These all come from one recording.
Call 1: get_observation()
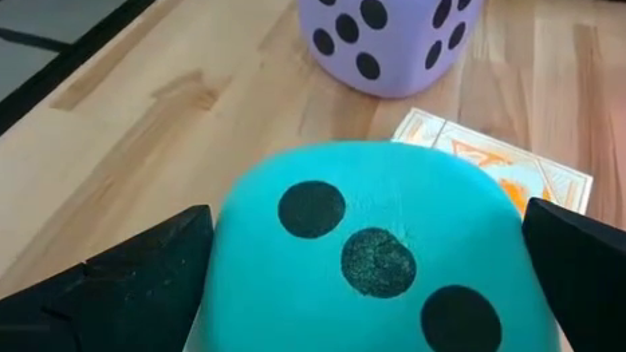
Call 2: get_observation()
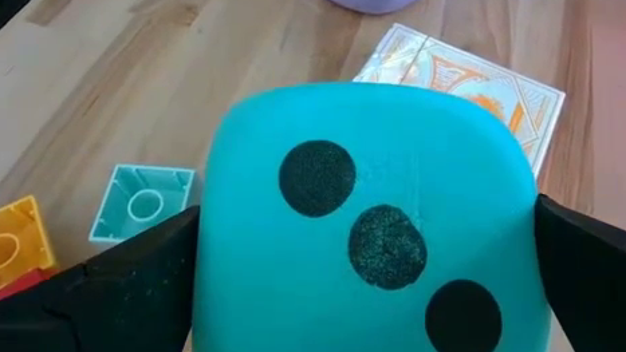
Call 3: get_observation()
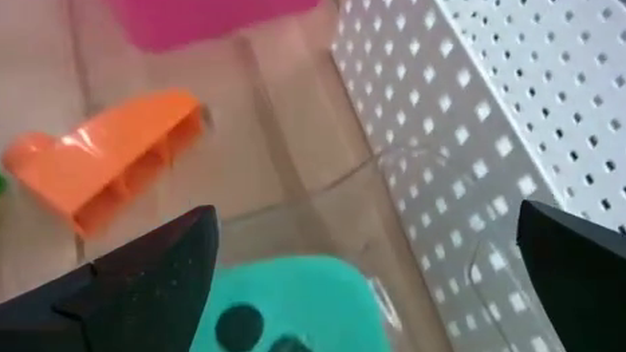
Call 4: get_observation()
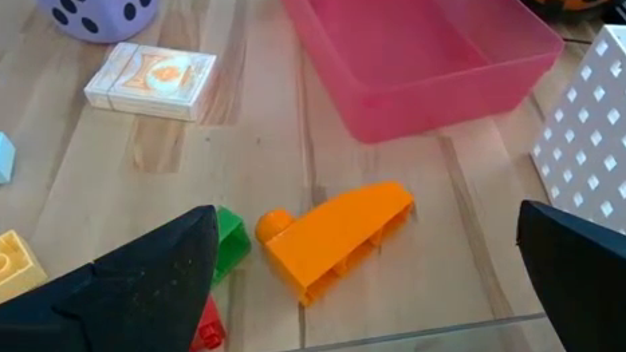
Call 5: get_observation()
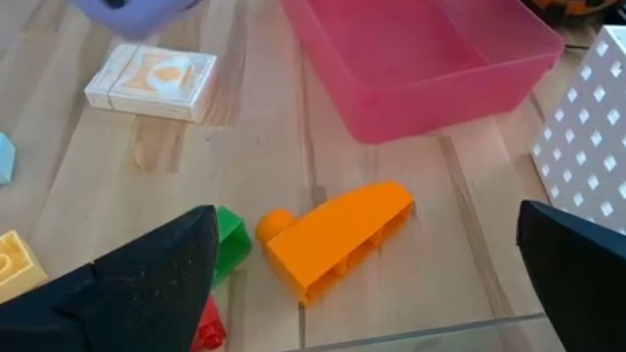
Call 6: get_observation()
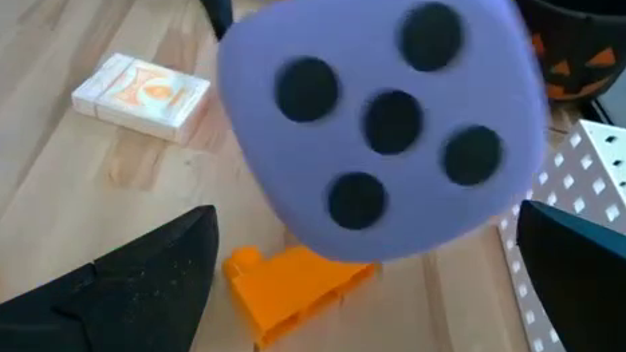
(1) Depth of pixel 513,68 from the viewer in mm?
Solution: Roughly 96 mm.
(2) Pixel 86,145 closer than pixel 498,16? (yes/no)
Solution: no
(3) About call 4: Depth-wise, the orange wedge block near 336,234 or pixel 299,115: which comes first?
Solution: The orange wedge block near 336,234.
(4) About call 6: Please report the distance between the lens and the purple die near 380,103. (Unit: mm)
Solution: The camera is 101 mm from the purple die near 380,103.
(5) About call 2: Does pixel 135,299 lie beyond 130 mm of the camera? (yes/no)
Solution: no
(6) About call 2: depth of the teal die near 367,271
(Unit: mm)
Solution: Roughly 93 mm from the viewpoint.
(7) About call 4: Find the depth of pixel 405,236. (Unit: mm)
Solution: About 304 mm from the camera.
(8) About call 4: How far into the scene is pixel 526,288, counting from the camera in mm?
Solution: Depth: 282 mm.
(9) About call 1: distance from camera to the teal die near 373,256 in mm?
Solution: 99 mm or so.
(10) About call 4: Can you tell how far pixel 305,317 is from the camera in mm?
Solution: I'd estimate 270 mm.
